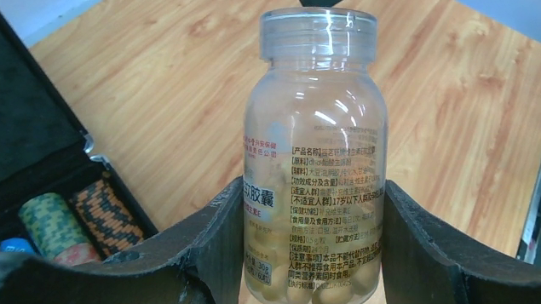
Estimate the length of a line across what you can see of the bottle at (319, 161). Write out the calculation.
Physical span ≈ 4.5 cm
Opposite edges: (244, 161), (385, 161)
Span in the image = 385 - 244 = 141 px
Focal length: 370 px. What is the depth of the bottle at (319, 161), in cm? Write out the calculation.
Depth = focal length * physical span / span in the image = 370 * 4.5 / 141 = 11.8 cm
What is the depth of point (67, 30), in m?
0.532
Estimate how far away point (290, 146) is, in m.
0.108
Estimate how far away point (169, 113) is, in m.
0.491
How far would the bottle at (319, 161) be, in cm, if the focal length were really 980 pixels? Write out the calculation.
Depth = focal length * physical span / span in the image = 980 * 4.5 / 141 = 31.3 cm
